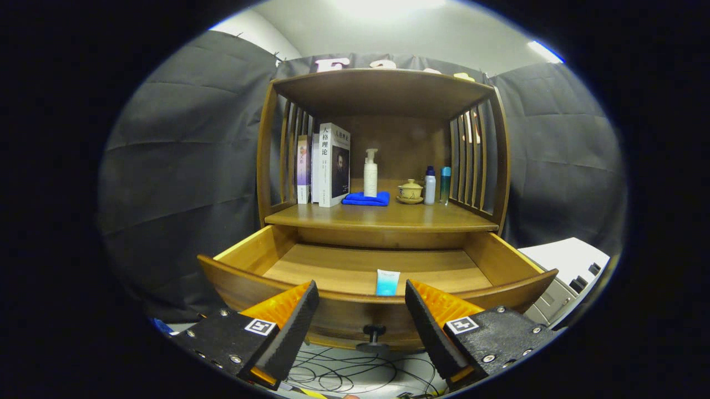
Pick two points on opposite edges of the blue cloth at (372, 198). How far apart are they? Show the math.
True span ≈ 13.7 cm
Opposite edges: (344, 198), (389, 198)
Span in pixels = 389 - 344 = 45 px
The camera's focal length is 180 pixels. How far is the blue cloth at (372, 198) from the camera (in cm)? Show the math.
Distance = focal length × true span / span in pixels = 180 × 13.7 / 45 = 54.8 cm
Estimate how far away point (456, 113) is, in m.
0.48
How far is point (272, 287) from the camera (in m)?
0.16
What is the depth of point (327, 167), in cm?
47.4
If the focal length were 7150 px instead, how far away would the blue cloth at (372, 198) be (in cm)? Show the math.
Distance = focal length × true span / span in pixels = 7150 × 13.7 / 45 = 2176.8 cm
